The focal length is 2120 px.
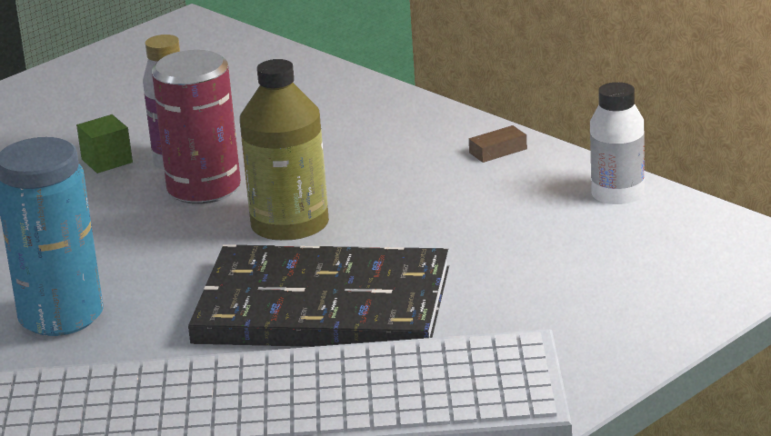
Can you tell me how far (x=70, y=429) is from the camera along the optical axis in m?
1.525

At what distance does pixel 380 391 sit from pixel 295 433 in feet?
0.254

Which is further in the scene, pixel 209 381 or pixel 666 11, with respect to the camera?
pixel 666 11

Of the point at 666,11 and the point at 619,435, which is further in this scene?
the point at 666,11

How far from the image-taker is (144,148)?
77.27 inches

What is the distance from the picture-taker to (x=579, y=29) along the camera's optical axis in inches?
91.81

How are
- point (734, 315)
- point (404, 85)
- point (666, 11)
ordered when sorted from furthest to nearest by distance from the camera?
point (666, 11) > point (404, 85) > point (734, 315)

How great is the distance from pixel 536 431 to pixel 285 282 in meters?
0.286

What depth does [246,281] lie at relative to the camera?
169.9 centimetres

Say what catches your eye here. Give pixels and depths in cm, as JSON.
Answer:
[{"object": "can", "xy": [196, 126], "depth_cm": 181.8}, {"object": "book", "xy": [319, 295], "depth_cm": 167.1}]

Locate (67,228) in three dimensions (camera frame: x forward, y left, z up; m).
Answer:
(1.630, 0.244, -0.008)

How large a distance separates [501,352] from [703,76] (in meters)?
0.734

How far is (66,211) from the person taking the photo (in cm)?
162.4

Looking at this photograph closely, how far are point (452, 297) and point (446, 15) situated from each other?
2.794 feet

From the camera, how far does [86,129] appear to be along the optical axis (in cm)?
192.3

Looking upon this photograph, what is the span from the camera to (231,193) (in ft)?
6.111

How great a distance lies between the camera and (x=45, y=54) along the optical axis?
164.69 inches

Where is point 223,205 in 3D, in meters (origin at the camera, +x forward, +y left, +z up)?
(1.852, 0.142, 0.011)
